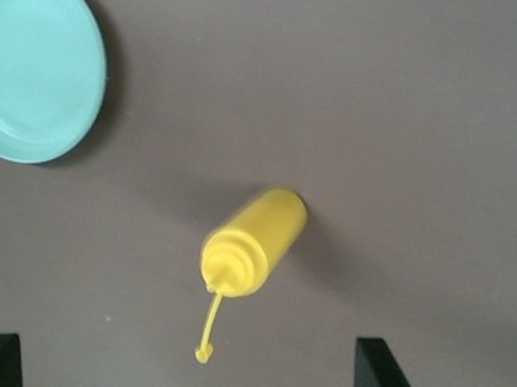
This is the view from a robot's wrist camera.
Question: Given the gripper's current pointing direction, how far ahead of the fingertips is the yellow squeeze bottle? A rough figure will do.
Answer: Roughly 22 centimetres ahead of the tips.

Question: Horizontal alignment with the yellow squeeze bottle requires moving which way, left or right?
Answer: I'm going with right.

